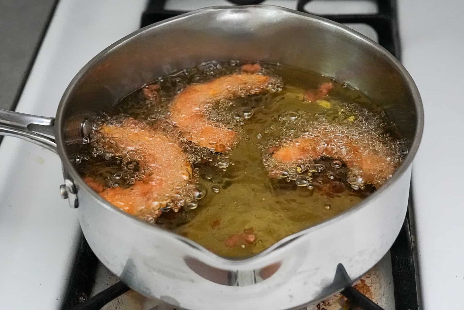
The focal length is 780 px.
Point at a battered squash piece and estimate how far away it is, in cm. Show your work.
Location: (341, 152)
Opposite edges: (278, 149), (396, 168)
Apparent span = sqrt((396 - 278)^2 + (168 - 149)^2) = 120 px
True span ≈ 7.0 cm
Depth = focal length * true span / apparent span = 780 * 7.0 / 120 = 45.5 cm
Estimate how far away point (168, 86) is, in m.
0.510
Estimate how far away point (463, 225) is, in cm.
44.2
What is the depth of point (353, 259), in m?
0.384
